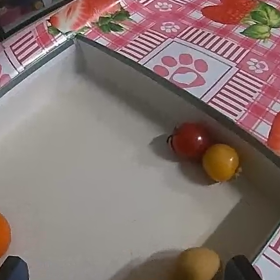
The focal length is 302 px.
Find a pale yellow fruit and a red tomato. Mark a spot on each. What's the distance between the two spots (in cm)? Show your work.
Pale yellow fruit: pixel (197, 266), depth ≈ 14.3 cm
Red tomato: pixel (191, 139), depth ≈ 18.3 cm
Offset in the image plane ≈ 6.9 cm
Depth offset = 18.3 − 14.3 = 4.0 cm
Total distance = √(offset in the image plane² + depth offset²) = √(6.9² + 4.0²) = 8.0 cm
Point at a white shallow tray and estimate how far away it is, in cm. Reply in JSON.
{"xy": [94, 62], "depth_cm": 23.8}
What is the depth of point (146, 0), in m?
0.29
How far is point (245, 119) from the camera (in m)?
0.21
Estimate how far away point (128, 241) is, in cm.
17.9
